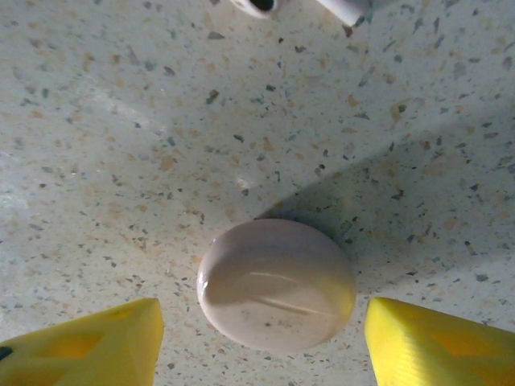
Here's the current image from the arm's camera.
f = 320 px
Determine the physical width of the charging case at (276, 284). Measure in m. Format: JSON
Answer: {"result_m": 0.047}
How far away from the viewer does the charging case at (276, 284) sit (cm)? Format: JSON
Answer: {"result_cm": 8.6}
